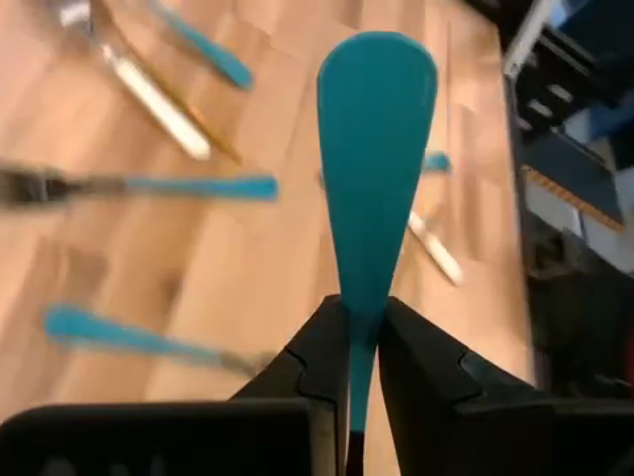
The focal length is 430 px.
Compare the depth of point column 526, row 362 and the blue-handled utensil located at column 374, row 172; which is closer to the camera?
The blue-handled utensil located at column 374, row 172
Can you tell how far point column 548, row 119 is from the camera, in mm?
775 mm
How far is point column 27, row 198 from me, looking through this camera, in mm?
247 mm
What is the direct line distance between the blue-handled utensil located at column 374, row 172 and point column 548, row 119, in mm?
837 mm
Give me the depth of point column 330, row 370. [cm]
6.7 cm
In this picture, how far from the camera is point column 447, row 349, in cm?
7.4 cm
